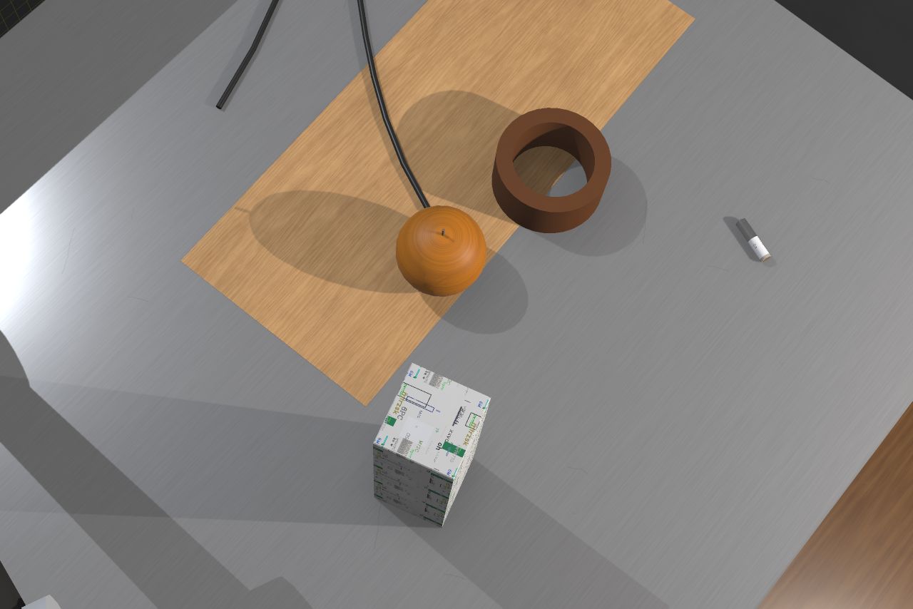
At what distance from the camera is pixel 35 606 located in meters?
0.66

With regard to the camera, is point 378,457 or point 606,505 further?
point 606,505

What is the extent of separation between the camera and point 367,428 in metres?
1.13

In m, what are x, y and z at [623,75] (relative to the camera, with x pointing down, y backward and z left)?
(-0.225, -1.266, -0.164)

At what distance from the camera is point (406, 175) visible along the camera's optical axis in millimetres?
1212

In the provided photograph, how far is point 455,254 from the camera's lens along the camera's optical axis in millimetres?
1114

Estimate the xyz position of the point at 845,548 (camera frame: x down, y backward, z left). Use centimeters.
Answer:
(34.2, -180.7, -54.7)

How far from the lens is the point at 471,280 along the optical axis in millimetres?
1137

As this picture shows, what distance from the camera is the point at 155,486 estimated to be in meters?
1.10

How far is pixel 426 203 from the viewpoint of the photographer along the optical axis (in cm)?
120.1

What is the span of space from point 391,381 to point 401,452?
223 mm

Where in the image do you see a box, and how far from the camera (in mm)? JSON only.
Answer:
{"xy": [427, 444], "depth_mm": 930}

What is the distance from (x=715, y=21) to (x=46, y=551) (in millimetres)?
809

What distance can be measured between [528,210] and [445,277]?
10.9 cm

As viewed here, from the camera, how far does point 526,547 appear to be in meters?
1.10

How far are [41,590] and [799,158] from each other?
796mm

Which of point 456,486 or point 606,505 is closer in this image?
point 456,486

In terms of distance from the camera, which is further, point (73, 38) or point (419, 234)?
point (73, 38)
